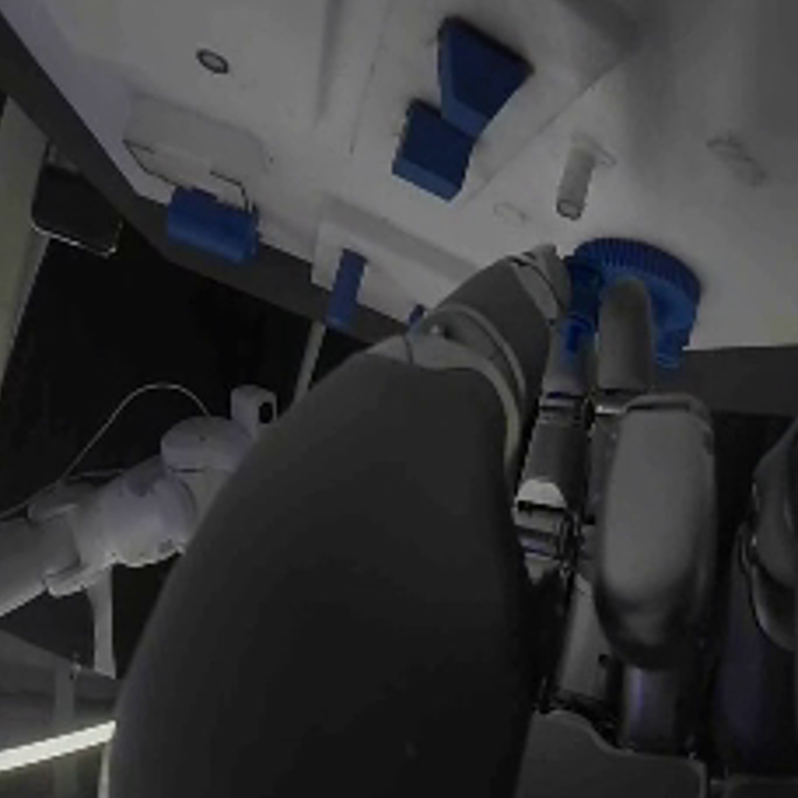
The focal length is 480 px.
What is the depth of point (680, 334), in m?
0.211
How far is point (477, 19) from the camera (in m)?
0.096
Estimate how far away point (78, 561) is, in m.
0.505
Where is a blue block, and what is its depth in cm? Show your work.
Location: (432, 155)
Edge pixels: (404, 136), (466, 167)
Apparent span = √((466 - 404)² + (167 - 136)²) = 69 px
True span ≈ 2.1 cm
Distance from the camera = focal length × true span / apparent span = 480 × 2.1 / 69 = 14.6 cm
